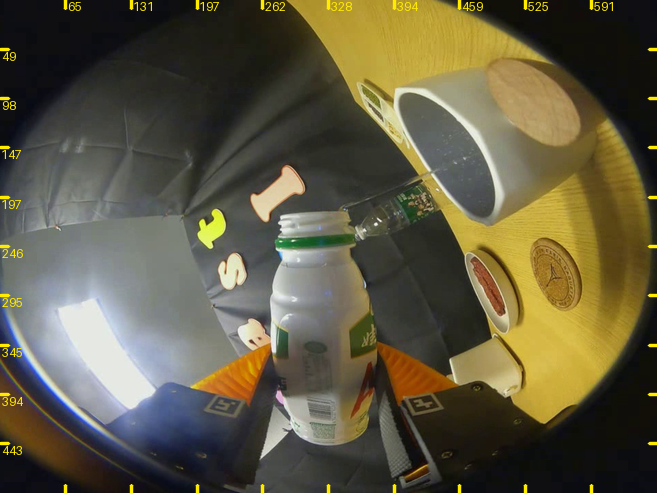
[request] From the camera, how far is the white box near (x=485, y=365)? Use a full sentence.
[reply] The depth at the white box near (x=485, y=365) is 0.322 m.
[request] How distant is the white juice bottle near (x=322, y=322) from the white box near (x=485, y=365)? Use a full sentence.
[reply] A straight line from the white box near (x=485, y=365) to the white juice bottle near (x=322, y=322) would be 0.482 m long.
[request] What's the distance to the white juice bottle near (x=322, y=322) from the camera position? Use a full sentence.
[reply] In this image, the depth of the white juice bottle near (x=322, y=322) is roughly 0.089 m.
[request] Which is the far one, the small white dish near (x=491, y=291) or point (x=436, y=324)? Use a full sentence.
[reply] Out of the small white dish near (x=491, y=291) and point (x=436, y=324), the one further from the camera is point (x=436, y=324).
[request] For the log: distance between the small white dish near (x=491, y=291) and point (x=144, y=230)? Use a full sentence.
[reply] Going straight from the small white dish near (x=491, y=291) to point (x=144, y=230) covers 1.686 m.
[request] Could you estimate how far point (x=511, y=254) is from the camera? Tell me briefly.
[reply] Point (x=511, y=254) is at a depth of 0.224 m.
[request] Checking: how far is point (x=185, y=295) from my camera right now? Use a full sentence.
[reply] As far as I can tell, point (x=185, y=295) is 1.200 m from the camera.
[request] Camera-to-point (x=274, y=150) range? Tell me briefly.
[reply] The depth of point (x=274, y=150) is 0.886 m.
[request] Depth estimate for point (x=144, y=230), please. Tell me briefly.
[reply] The depth at point (x=144, y=230) is 1.084 m.
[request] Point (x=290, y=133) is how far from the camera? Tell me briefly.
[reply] The distance between the lens and point (x=290, y=133) is 0.835 m.
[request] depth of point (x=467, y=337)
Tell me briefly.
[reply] Point (x=467, y=337) sits 0.626 m from the camera.
